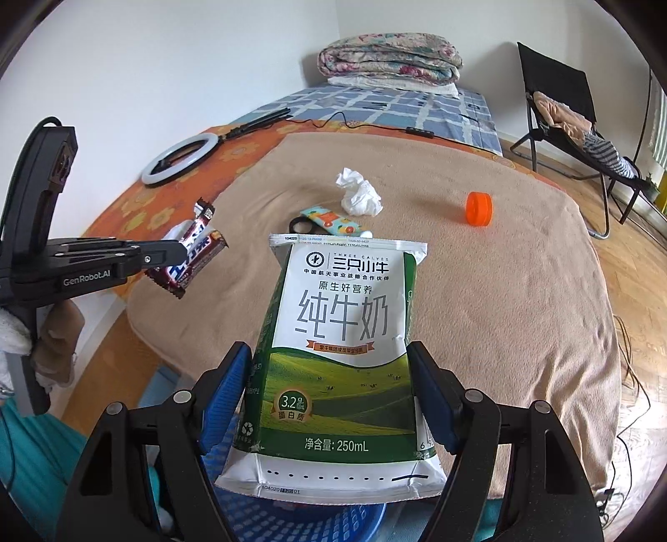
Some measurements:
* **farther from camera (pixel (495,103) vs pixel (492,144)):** Pixel (495,103)
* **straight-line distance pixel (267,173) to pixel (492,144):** 23.0in
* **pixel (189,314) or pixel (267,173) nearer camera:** Pixel (189,314)
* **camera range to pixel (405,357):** 3.9in
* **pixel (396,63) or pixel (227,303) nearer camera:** Pixel (227,303)
